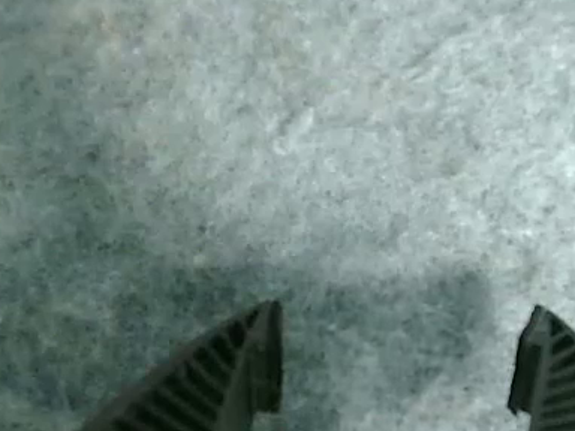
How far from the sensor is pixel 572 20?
0.460 ft

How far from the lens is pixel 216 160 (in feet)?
0.48

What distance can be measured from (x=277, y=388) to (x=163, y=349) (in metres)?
0.03

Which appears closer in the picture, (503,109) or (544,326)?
(544,326)

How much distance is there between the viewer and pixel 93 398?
5.66 inches

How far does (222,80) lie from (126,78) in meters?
0.02

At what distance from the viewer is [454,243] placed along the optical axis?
13.8 cm

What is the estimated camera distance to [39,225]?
0.495 ft

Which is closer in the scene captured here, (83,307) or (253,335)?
(253,335)

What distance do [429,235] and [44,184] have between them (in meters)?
0.08

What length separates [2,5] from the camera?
15.9 cm

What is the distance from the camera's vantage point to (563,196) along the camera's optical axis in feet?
0.45

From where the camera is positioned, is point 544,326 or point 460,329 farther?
point 460,329

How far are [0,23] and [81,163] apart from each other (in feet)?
0.13

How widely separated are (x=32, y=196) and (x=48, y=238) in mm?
10

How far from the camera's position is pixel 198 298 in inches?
5.66

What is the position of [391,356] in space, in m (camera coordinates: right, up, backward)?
(0.021, -0.029, -0.137)

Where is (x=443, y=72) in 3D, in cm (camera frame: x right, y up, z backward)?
(3.4, 3.1, -14.3)

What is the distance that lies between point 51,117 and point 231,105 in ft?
0.13

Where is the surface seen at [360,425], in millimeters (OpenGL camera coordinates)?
(15, -42, -136)

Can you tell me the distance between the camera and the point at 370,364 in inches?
5.39
